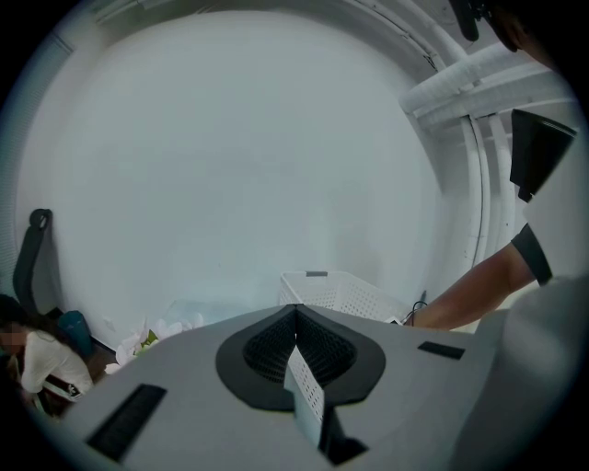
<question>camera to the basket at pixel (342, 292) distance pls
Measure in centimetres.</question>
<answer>It's roughly 47.5 cm from the lens.</answer>
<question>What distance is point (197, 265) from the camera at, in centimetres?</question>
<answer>43.1 cm.</answer>
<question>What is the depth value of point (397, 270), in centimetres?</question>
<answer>Looks like 66.9 cm.</answer>
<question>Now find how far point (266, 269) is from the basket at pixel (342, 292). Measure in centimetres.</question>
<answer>I get 29.4 cm.</answer>
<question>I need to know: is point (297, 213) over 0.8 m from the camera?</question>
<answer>no</answer>
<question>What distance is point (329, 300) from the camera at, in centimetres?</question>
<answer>I'd say 46.9 cm.</answer>
